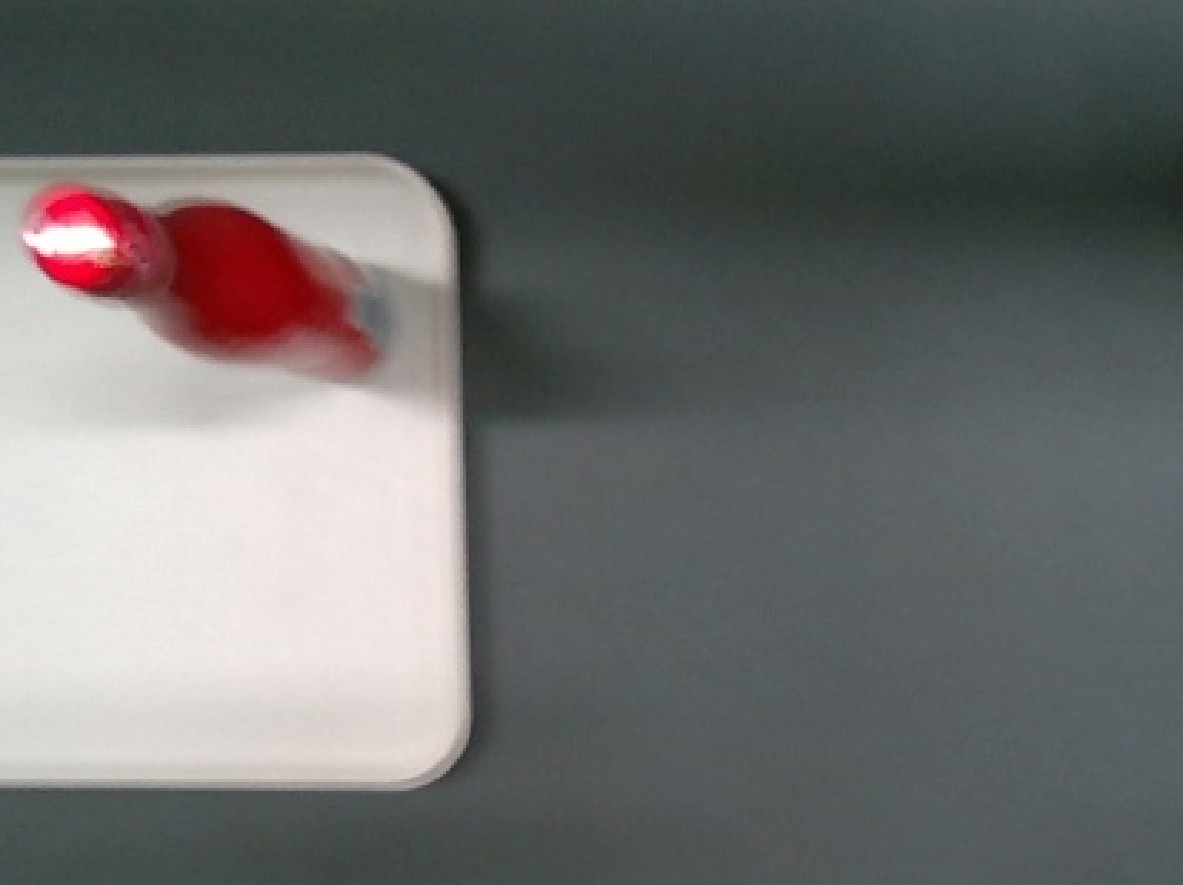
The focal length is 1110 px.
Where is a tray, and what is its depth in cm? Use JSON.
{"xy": [84, 572], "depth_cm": 48.0}
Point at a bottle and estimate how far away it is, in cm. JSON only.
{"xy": [227, 275], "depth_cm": 33.7}
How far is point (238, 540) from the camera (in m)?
0.479
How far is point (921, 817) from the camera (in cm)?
49.4
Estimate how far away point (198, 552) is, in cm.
47.9
